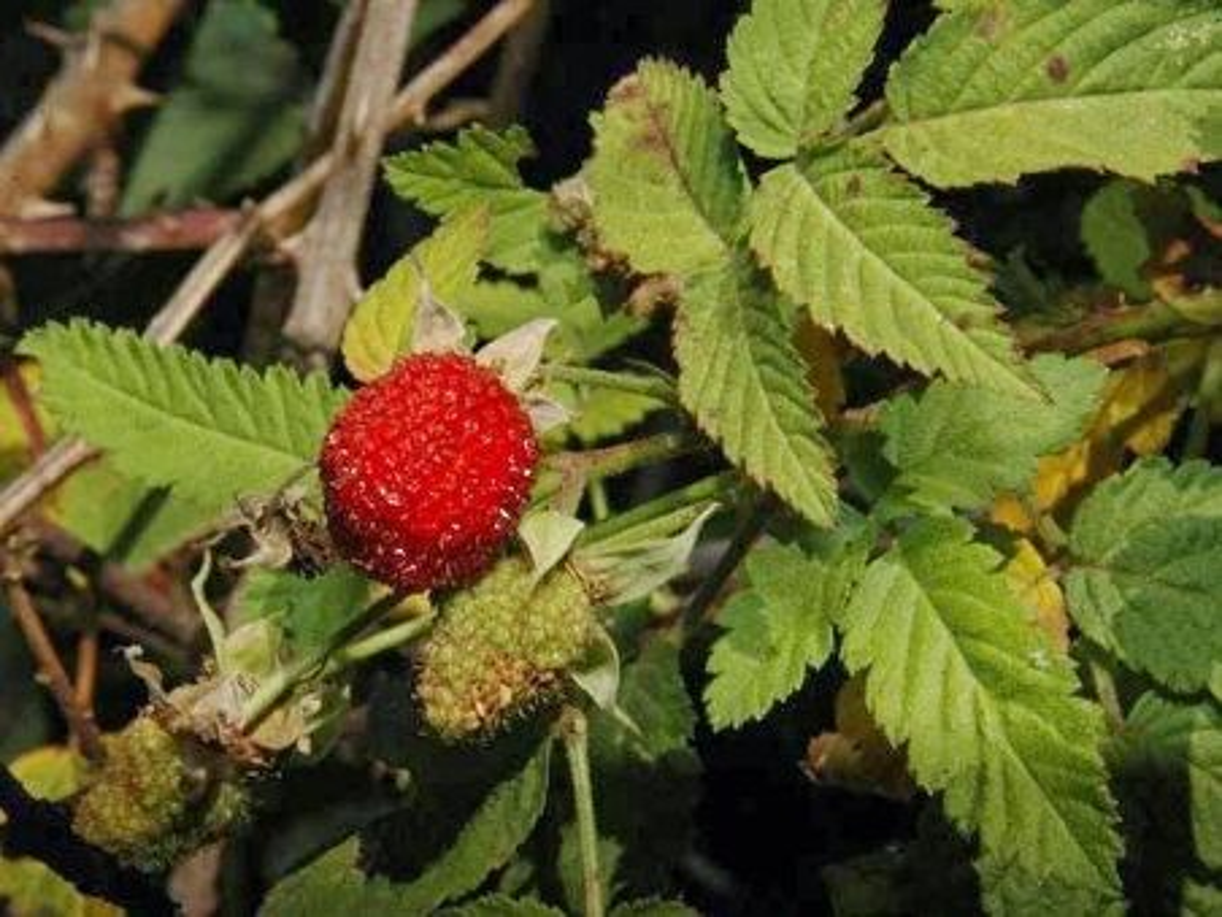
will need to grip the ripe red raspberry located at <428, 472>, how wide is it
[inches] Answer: 0.7
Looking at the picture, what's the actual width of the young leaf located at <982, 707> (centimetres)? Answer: 1.5
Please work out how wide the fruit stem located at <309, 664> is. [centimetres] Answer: 0.2
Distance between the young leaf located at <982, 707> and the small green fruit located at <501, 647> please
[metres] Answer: 0.041
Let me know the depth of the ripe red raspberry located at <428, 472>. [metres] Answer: 0.230
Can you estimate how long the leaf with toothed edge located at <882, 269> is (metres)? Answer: 0.029
